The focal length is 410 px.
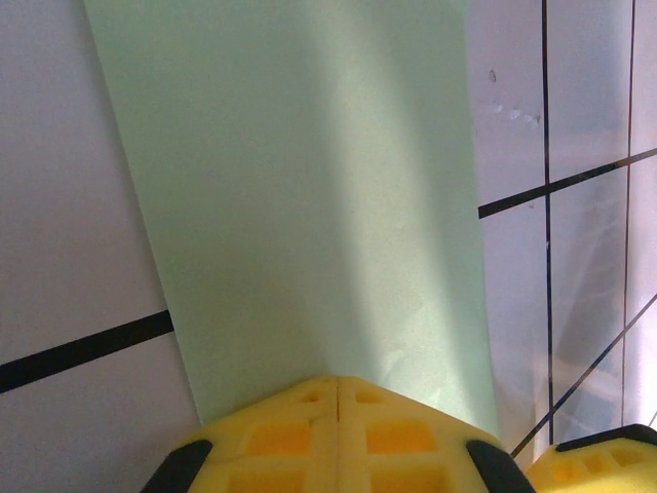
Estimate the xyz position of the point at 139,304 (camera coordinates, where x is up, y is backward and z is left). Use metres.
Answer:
(-0.009, -0.067, 0.031)

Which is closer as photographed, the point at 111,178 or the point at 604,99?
the point at 111,178

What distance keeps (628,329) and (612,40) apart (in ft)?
0.542

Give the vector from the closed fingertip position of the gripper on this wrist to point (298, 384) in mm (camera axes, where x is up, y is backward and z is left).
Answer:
(5, 8, 7)

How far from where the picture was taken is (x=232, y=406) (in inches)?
3.15

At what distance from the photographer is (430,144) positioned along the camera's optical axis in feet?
0.364

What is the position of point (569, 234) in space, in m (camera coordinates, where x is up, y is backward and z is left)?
(0.006, -0.176, -0.106)

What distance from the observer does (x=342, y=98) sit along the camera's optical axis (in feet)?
0.297

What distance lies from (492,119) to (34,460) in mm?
139

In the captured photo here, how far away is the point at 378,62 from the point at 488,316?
3.58 inches

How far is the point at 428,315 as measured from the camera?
0.117 m

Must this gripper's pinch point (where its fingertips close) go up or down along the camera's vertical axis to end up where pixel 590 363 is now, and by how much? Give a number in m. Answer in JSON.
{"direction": "down", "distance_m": 0.025}

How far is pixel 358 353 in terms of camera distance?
0.101 m

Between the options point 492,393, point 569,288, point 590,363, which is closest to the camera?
point 492,393

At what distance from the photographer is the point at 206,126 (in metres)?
0.072

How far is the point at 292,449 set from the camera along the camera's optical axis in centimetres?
7.4

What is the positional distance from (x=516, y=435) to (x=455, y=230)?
97 mm

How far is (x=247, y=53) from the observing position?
2.97 inches

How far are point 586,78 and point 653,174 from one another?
12.1 cm

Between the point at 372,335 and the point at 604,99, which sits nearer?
the point at 372,335

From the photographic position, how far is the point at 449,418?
0.235 feet

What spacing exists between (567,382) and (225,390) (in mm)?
176

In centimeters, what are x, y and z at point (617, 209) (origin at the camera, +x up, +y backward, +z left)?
(2.1, -21.3, -15.4)

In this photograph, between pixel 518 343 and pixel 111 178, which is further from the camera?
pixel 518 343

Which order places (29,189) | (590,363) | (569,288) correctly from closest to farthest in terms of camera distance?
(29,189) < (569,288) < (590,363)

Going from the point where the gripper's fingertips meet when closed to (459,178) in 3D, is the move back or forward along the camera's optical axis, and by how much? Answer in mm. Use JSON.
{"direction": "forward", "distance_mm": 27}

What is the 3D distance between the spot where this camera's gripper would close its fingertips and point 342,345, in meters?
0.012
